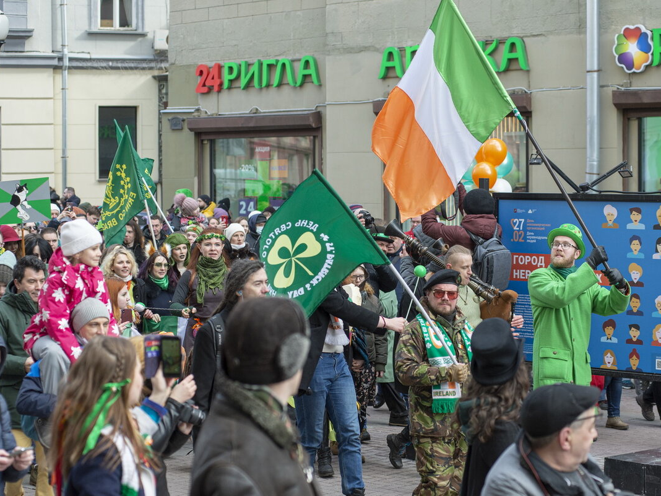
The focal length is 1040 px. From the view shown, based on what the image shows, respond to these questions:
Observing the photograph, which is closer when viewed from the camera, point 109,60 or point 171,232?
point 171,232

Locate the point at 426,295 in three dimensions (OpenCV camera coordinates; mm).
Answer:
(601, 294, 6476)

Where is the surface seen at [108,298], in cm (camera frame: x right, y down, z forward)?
(-138, 31, 642)

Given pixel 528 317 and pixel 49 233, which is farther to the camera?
pixel 49 233

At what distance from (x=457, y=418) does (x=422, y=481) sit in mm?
1709

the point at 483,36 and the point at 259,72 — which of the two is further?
the point at 259,72

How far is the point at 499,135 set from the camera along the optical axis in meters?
15.9

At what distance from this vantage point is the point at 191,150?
20.3m

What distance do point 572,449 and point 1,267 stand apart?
18.2ft

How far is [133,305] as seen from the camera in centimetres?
951

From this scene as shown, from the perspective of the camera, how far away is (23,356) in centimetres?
704

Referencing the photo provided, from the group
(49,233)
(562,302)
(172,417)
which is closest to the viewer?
(172,417)

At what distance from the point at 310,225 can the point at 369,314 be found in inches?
31.8

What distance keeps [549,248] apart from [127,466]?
5.56m

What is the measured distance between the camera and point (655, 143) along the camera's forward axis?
48.7 feet

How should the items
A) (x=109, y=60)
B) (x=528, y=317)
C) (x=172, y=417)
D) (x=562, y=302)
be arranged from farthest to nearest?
1. (x=109, y=60)
2. (x=528, y=317)
3. (x=562, y=302)
4. (x=172, y=417)

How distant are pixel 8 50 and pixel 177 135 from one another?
6370 millimetres

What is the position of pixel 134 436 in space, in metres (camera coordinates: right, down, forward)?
(-0.70, 0.67, 3.70)

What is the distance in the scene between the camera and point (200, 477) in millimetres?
2693

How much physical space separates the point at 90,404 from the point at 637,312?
555 centimetres

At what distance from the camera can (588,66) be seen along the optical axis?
48.4ft

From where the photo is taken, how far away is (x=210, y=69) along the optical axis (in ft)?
64.0

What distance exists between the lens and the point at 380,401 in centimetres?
1102
